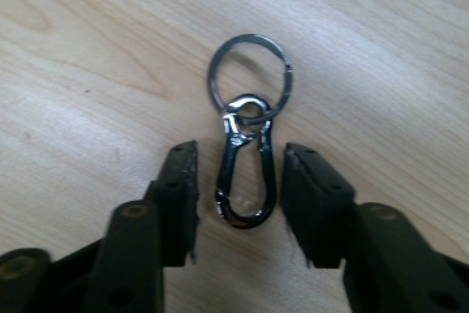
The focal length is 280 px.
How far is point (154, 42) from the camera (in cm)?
10.2
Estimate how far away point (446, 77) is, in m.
0.10
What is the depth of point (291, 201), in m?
0.09
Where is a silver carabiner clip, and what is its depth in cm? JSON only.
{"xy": [239, 140], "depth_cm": 10.5}
